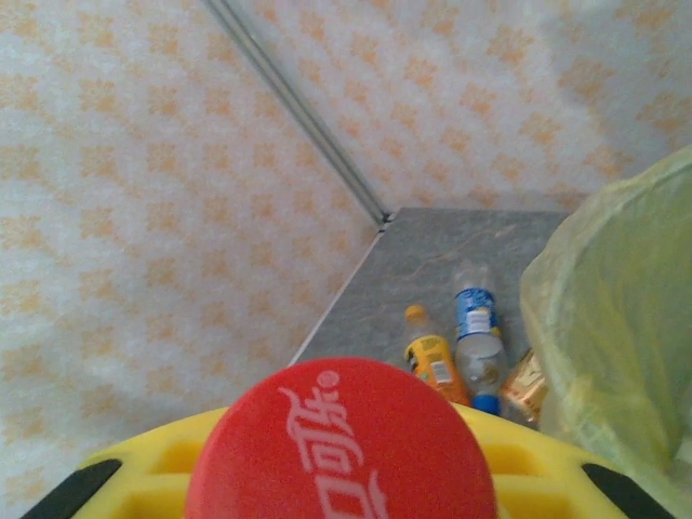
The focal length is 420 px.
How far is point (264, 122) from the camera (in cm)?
79.3
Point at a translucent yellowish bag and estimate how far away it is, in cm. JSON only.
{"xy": [607, 292], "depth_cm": 27.8}
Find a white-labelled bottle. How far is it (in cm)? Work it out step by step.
Position in the image: (481, 356)
Edges: (458, 338), (500, 336)
Span in the image = √((500 − 458)² + (338 − 336)²) = 42 px
Real span ≈ 5.3 cm
Depth = focal length × real span ÷ span in the image = 420 × 5.3 ÷ 42 = 53.0 cm
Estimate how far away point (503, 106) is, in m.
0.574
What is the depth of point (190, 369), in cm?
75.8
